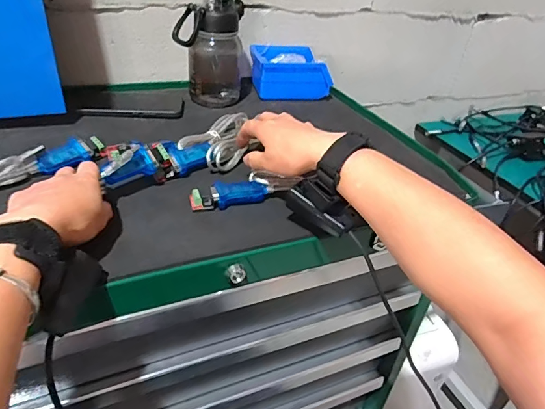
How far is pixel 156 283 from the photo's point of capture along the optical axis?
427 mm

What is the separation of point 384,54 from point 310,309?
0.675 m

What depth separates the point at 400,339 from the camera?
0.700m

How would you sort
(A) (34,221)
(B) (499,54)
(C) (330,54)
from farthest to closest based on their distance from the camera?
(B) (499,54) > (C) (330,54) > (A) (34,221)

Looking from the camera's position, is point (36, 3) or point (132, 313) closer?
point (132, 313)

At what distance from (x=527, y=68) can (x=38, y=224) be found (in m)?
1.315

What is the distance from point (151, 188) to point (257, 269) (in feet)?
0.518

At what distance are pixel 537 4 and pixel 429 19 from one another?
34.7cm

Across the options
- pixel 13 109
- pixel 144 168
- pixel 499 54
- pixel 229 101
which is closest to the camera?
pixel 144 168

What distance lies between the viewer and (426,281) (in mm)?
342

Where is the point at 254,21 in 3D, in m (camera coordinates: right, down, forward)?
(-0.033, -0.340, 0.787)

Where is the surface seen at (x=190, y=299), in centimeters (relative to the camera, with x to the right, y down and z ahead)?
(-8.7, 10.0, 44.5)

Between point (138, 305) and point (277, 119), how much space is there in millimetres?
244

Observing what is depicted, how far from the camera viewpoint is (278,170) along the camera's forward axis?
0.448 meters

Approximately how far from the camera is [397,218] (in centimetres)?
35.1

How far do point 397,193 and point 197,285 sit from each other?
225 millimetres

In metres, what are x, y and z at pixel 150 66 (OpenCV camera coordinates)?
(-0.218, -0.246, 0.755)

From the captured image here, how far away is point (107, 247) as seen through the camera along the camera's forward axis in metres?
0.406

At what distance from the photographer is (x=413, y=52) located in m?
1.013

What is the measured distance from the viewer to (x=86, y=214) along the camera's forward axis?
35.5 centimetres

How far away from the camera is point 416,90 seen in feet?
3.562

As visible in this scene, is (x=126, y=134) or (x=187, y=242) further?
(x=126, y=134)

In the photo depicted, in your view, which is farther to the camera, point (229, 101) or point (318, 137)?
point (229, 101)
